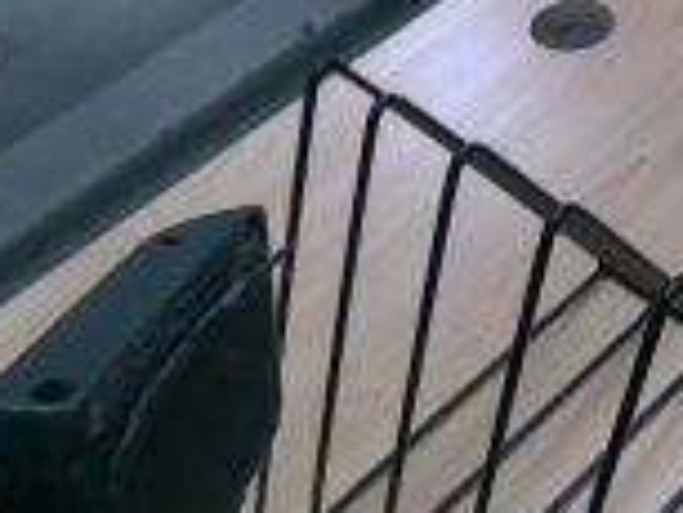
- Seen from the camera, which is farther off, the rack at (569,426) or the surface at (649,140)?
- I'd go with the surface at (649,140).
